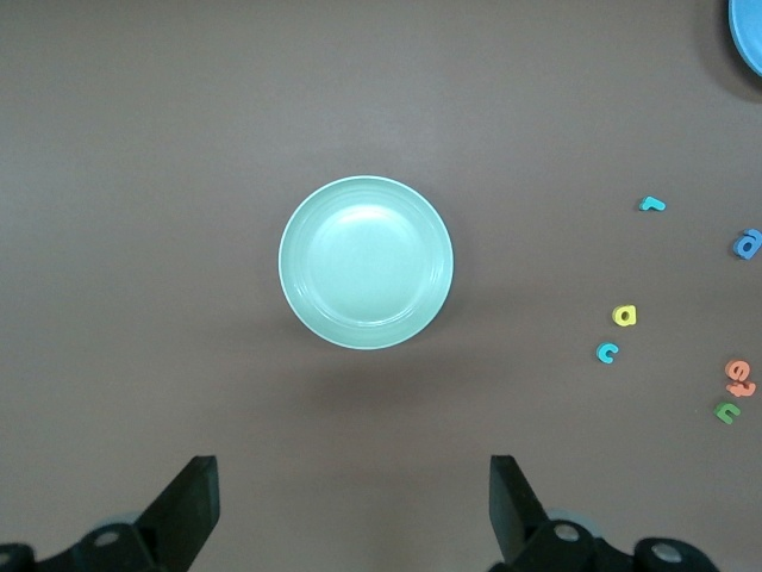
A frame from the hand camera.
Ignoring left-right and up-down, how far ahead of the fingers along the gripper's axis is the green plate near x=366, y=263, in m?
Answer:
0.384
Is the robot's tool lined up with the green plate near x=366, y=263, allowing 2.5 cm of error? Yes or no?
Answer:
No.
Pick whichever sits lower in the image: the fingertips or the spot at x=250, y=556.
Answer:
The spot at x=250, y=556.
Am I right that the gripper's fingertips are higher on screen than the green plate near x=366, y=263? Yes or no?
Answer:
No.
